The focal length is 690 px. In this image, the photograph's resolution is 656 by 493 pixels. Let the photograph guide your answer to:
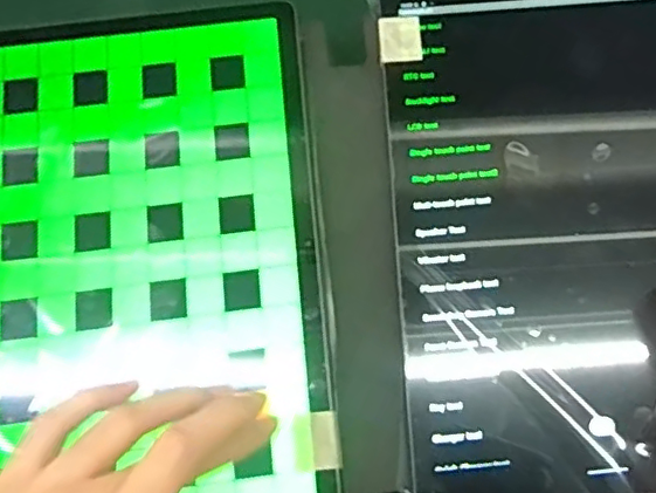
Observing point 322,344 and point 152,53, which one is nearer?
point 322,344

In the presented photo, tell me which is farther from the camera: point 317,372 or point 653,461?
point 317,372

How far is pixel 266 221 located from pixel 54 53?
0.137 metres

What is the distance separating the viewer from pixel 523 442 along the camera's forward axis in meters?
0.282

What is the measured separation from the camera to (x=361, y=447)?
0.298 metres

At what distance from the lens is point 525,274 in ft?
0.990

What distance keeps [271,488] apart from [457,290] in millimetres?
116

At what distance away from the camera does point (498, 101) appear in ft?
1.063

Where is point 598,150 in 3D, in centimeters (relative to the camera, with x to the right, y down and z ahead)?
(12.8, -4.6, 30.9)

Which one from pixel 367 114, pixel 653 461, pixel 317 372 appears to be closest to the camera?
pixel 653 461

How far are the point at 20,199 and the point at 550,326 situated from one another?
25.0cm

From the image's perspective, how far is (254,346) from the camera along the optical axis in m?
0.314

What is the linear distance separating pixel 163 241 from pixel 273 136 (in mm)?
70

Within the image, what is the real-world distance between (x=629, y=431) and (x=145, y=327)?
0.218 m

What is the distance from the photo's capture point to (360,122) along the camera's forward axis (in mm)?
340

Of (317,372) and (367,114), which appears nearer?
(317,372)

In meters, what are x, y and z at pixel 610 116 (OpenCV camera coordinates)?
(0.136, -0.063, 0.312)

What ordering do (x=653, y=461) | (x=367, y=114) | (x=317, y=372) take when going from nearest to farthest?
1. (x=653, y=461)
2. (x=317, y=372)
3. (x=367, y=114)

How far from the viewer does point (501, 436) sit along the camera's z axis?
0.285m

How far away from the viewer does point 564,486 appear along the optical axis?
274 mm

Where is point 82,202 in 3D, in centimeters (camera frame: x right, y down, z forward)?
(-10.8, -1.9, 34.7)

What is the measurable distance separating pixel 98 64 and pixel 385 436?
0.225 m

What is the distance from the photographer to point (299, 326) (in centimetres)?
31.4
